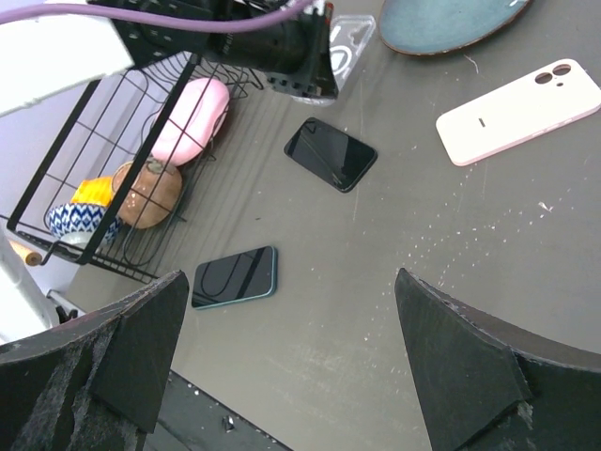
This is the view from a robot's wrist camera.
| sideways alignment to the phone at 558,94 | Right: 28 centimeters |
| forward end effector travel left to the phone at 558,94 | 27 centimeters |
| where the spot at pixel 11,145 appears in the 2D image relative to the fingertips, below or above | Above |
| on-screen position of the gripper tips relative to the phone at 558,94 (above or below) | Below |
